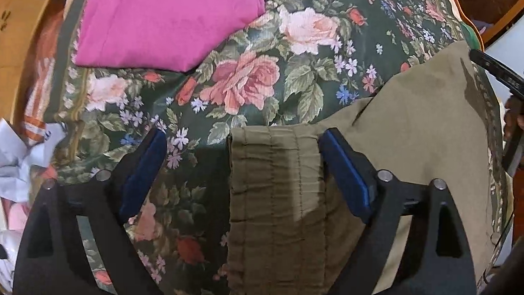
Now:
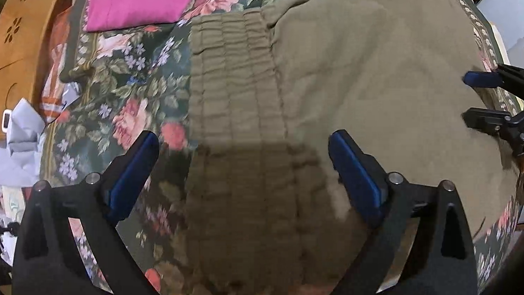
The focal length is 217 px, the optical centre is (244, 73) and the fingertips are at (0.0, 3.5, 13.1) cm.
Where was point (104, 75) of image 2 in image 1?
[95, 132]
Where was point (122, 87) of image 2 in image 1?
[116, 149]
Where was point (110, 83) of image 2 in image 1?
[102, 141]
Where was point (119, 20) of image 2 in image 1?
[115, 58]
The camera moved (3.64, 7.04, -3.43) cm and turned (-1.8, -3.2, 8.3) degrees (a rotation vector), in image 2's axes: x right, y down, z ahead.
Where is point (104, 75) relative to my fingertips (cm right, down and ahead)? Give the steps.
Match in image 1: (95, 132)
Lens distortion: too large to triangulate
Depth ≈ 21.8 cm
Right of the camera ≈ -16.4 cm
Down from the camera ≈ 0.3 cm
Offset = (right, down, depth) - fingertips = (-16.4, 0.3, 21.8) - (0.0, 3.5, 13.1) = (-16.4, -3.2, 8.7) cm
Would the fingertips close on that exact spot? no
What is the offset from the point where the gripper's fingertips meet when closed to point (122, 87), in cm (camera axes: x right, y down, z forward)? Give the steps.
Match in image 1: (116, 149)
Lens distortion: too large to triangulate
Depth ≈ 22.1 cm
Right of the camera ≈ -14.0 cm
Down from the camera ≈ 1.6 cm
Offset = (right, down, depth) - fingertips = (-14.0, 1.6, 22.1) - (0.0, 3.5, 13.1) = (-14.0, -1.9, 9.0) cm
Would the fingertips close on that exact spot? no
